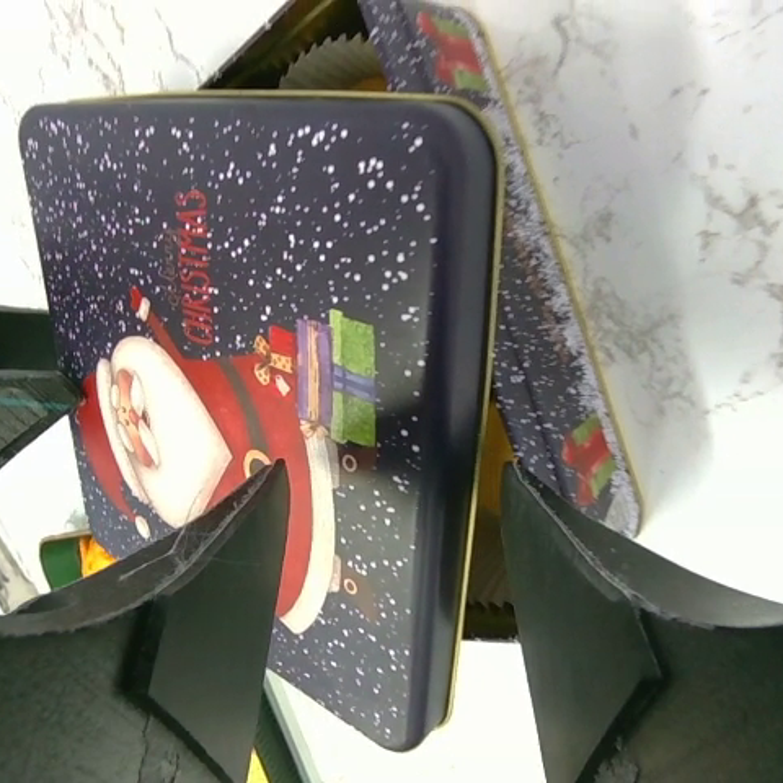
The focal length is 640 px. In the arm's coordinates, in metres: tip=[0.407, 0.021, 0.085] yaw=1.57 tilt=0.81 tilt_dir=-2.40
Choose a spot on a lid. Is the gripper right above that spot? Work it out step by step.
Lid: at (266, 265)
Spot straight below the gripper: (391, 482)
Error right in the image ≈ -0.035 m
Error up in the image ≈ 0.048 m
Image right, in the arm's axes = (cos(yaw), sin(yaw)) = (cos(1.57), sin(1.57)) = (0.001, 1.000)
Image up, in the arm's axes = (-sin(yaw), cos(yaw)) = (-1.000, 0.001)
Move = error right × image right + error up × image up = -0.035 × (0.001, 1.000) + 0.048 × (-1.000, 0.001) = (-0.048, -0.035) m
Target = tip + move = (0.407, 0.021) + (-0.048, -0.035) = (0.359, -0.014) m
Length of the move = √((-0.048)² + (-0.035)²) = 0.059 m
Lined up (within 0.02 m)? 0.059 ≥ 0.02, so no
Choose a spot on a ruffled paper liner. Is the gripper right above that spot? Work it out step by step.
Ruffled paper liner: at (343, 64)
Spot straight below the gripper: (391, 482)
Error right in the image ≈ -0.039 m
Error up in the image ≈ 0.097 m
Image right, in the arm's axes = (cos(yaw), sin(yaw)) = (cos(1.57), sin(1.57)) = (0.001, 1.000)
Image up, in the arm's axes = (-sin(yaw), cos(yaw)) = (-1.000, 0.001)
Move = error right × image right + error up × image up = -0.039 × (0.001, 1.000) + 0.097 × (-1.000, 0.001) = (-0.097, -0.039) m
Target = tip + move = (0.407, 0.021) + (-0.097, -0.039) = (0.310, -0.018) m
Length of the move = √((-0.097)² + (-0.039)²) = 0.105 m
Lined up (within 0.02 m)? 0.105 ≥ 0.02, so no
